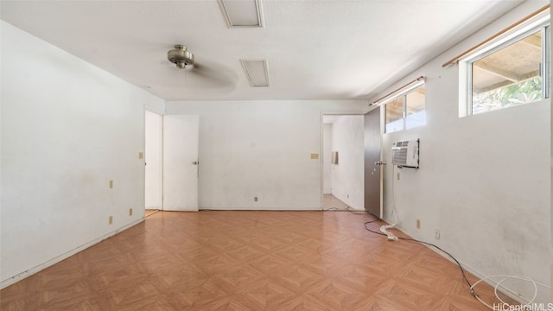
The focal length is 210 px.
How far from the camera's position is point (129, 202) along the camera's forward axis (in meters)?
3.45

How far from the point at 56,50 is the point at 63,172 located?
138 cm

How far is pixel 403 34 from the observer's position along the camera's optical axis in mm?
2086

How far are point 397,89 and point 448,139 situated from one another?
120 cm

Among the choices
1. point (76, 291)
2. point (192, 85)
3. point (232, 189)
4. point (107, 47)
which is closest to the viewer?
point (76, 291)

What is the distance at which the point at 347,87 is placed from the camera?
148 inches

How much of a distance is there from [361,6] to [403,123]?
2.22 metres

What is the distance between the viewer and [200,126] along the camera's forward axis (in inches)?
184

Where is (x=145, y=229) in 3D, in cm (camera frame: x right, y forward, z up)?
(-214, 340, -121)

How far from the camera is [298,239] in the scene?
2975 mm

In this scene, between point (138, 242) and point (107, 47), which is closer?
point (107, 47)

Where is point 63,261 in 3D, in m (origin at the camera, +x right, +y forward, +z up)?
(-2.39, 2.34, -1.19)

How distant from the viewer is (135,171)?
358 centimetres

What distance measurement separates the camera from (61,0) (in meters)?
1.65

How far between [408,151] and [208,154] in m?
3.79

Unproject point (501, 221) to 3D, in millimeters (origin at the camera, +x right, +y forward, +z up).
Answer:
(1944, 1798, -571)

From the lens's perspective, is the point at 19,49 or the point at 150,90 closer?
the point at 19,49

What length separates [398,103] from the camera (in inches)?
140

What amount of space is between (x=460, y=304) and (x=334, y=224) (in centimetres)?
206

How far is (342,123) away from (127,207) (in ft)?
17.0

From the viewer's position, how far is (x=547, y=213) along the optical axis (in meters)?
1.48

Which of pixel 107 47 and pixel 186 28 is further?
pixel 107 47

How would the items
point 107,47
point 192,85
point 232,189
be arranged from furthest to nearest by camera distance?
point 232,189 → point 192,85 → point 107,47
